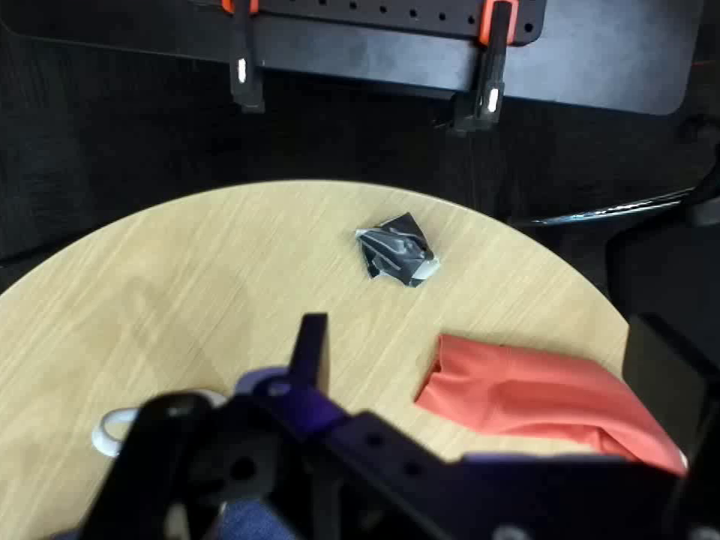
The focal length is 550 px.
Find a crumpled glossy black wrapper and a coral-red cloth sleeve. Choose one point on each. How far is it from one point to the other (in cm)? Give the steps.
Crumpled glossy black wrapper: at (401, 251), depth ≈ 54.0 cm
Coral-red cloth sleeve: at (525, 391), depth ≈ 58.9 cm
Difference in the image plane ≈ 20.0 cm
Depth difference = 58.9 - 54.0 = 4.9 cm
Straight-line distance = √(difference in the image plane² + depth difference²) = √(20.0² + 4.9²) = 20.6 cm
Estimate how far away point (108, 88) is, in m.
1.24
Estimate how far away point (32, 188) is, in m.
1.26
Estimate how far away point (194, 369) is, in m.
0.57
